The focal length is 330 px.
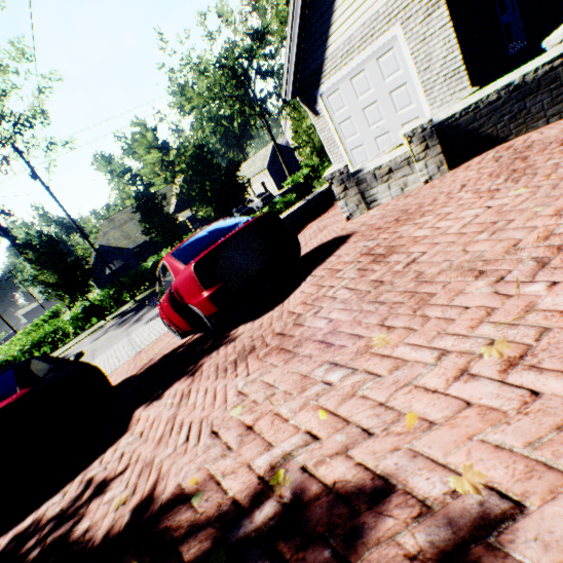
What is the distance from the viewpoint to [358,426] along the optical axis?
6.16 feet

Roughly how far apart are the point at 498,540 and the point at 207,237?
484 centimetres

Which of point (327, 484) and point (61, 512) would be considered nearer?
point (327, 484)

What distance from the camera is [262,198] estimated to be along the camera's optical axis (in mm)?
33249

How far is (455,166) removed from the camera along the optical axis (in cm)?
526

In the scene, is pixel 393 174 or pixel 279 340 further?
pixel 393 174

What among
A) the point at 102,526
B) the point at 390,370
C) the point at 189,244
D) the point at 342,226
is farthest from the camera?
the point at 342,226

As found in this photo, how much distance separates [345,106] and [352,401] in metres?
10.8

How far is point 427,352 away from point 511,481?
90 centimetres

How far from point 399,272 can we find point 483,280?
0.87 m

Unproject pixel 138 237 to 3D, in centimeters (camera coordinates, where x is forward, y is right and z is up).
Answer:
(3656, -1590, 479)

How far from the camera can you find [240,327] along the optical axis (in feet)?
15.6

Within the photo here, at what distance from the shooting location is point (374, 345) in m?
2.44

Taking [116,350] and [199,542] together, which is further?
[116,350]

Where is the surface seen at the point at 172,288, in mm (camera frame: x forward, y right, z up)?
(5497, -1834, -120)

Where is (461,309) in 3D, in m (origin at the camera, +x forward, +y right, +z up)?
(2.29, 1.25, -0.20)

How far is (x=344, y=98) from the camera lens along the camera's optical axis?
416 inches

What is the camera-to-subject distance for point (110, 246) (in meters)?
33.2

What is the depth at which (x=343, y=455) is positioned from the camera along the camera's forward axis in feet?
5.77

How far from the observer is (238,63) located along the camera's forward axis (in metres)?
29.1

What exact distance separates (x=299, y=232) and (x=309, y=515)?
10144 millimetres

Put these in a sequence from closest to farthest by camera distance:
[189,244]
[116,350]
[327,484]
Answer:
1. [327,484]
2. [189,244]
3. [116,350]

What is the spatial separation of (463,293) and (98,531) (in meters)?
3.27
